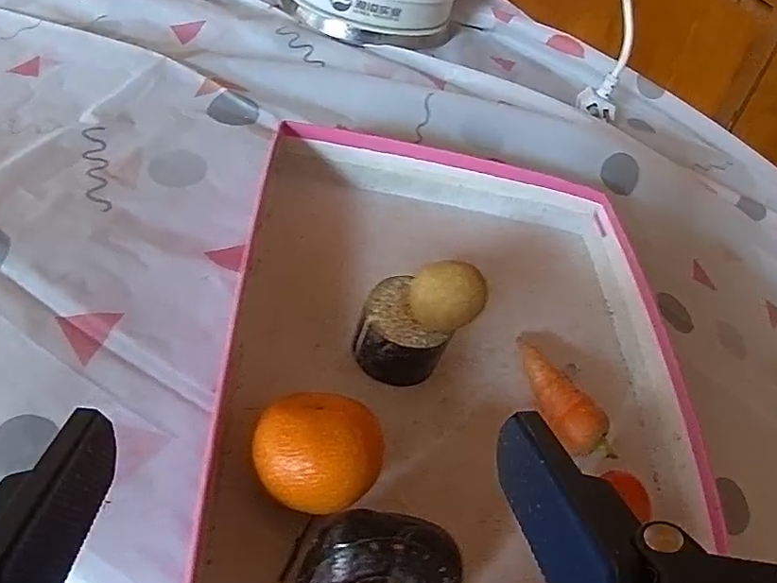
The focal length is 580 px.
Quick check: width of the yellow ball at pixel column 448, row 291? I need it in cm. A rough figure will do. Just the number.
3
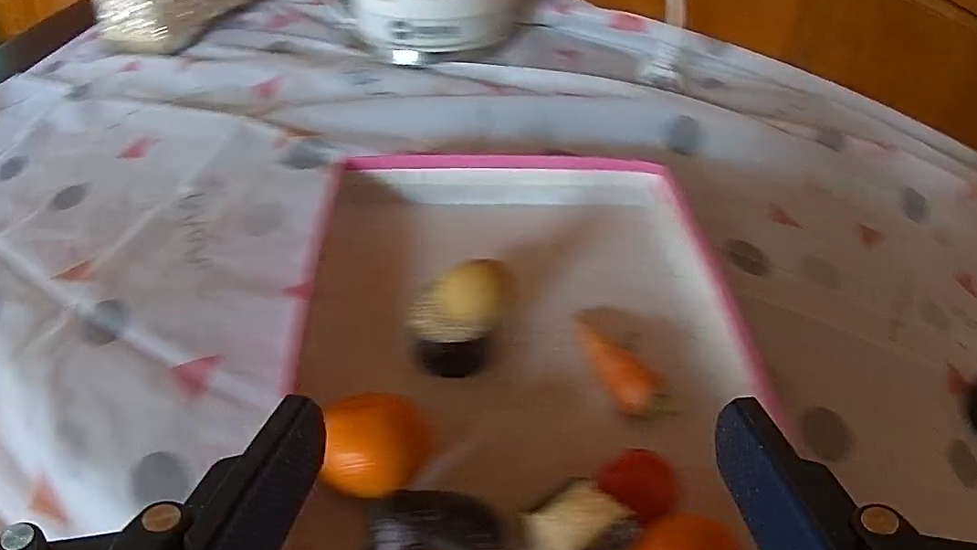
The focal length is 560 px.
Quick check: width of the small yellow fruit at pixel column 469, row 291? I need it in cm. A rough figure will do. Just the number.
3
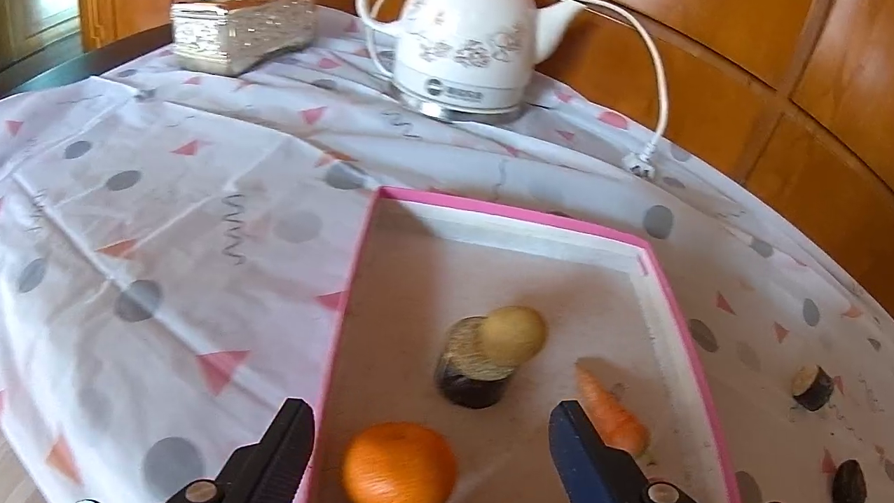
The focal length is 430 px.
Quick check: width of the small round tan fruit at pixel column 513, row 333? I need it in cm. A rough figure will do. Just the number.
3
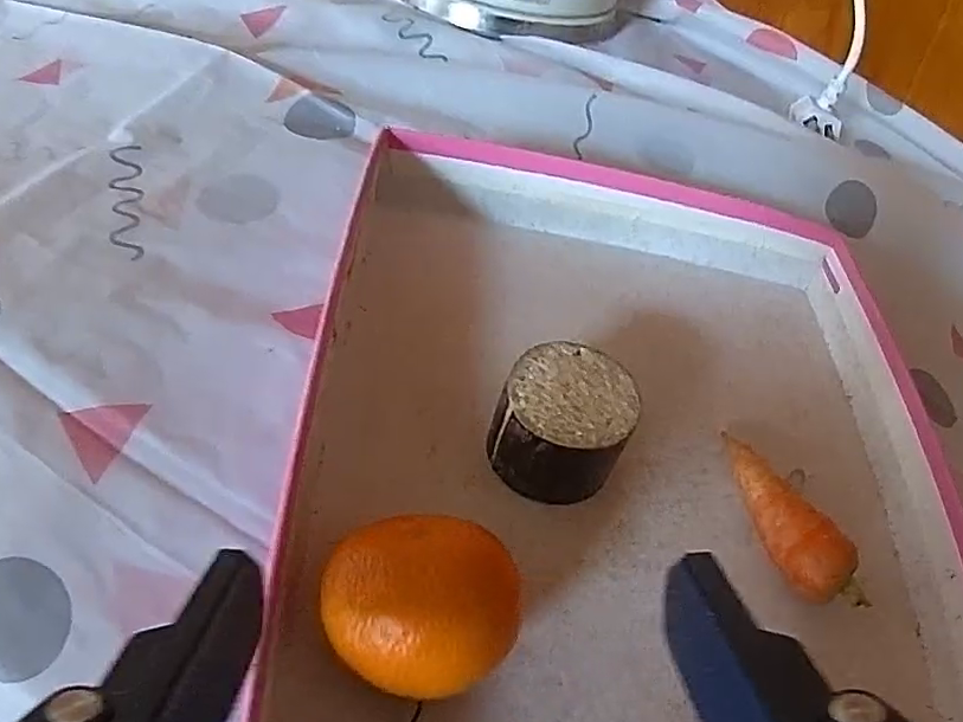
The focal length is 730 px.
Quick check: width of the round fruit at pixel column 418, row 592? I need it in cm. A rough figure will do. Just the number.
4
